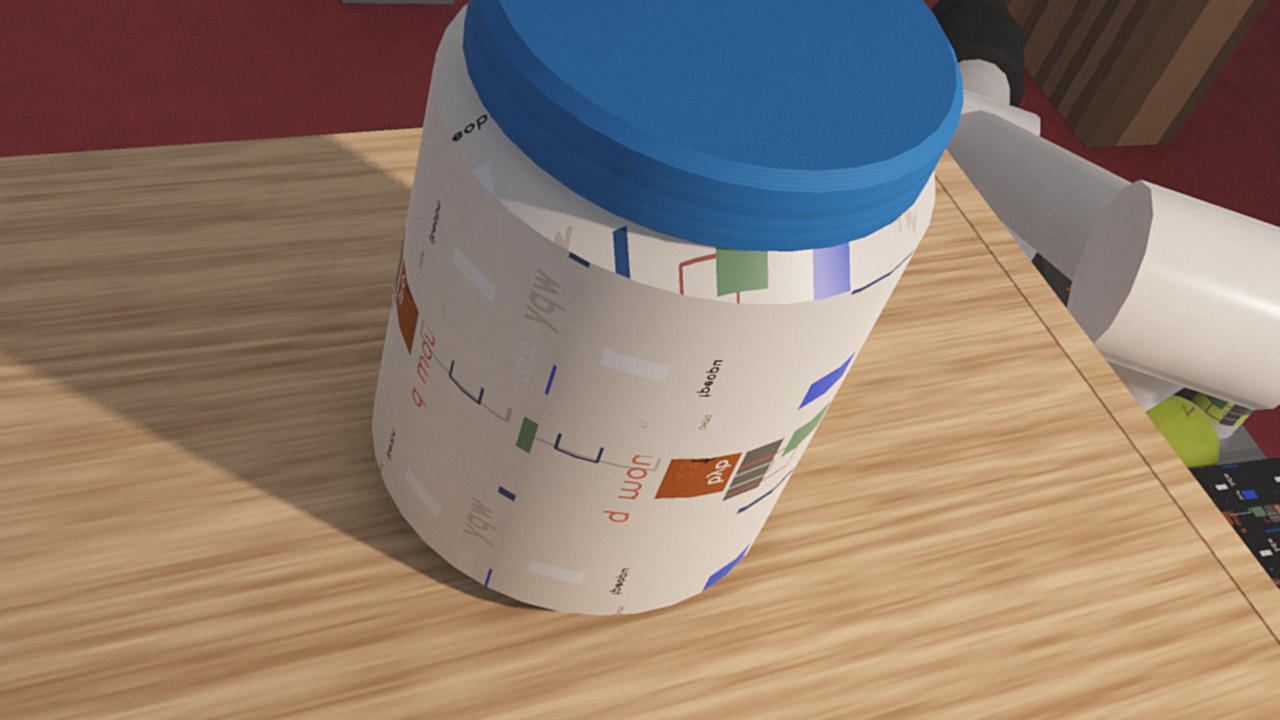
What's the distance from my viewpoint to the jar at (645,276) in centimeters?
It's roughly 18.8 cm from the lens.
the depth at pixel (822,639) in centimeters?
Looks like 26.6 cm.
Judging from the image, how far is pixel (532,21) from the jar at (645,276) in centimeters?
Approximately 3.8 cm.
does the camera sit more than 110 cm from pixel (1238,395)
Return a boolean.
false
Now find how far pixel (499,172) is from pixel (1238,395). Give it in centimeters.
About 40.0 cm.
hey which is further back, pixel (36,97) or pixel (651,266)
It would be pixel (36,97).
Is the gap between the camera and pixel (523,167) smaller than 47 cm? Return a boolean.
true
